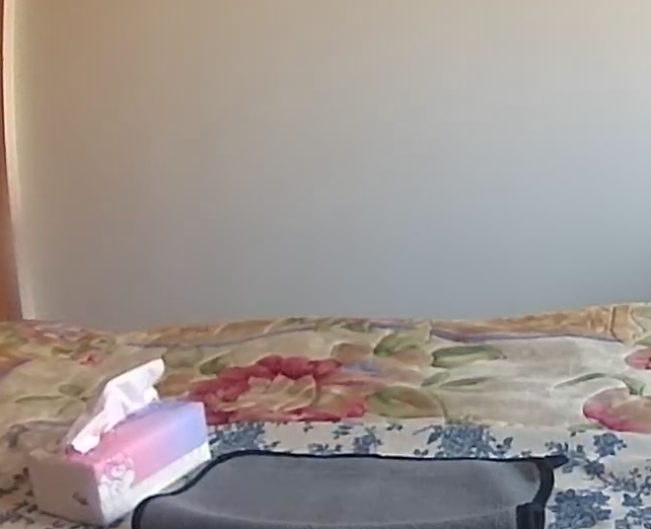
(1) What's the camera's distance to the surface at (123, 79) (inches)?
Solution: Roughly 77.3 in.
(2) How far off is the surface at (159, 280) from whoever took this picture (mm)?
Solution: Roughly 2024 mm.
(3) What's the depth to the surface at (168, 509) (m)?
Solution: Roughly 0.500 m.
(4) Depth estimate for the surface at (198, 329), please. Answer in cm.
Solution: Roughly 119.8 cm.
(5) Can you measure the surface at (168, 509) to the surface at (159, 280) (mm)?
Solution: Roughly 1567 mm.
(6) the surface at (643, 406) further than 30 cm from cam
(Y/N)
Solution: Y.
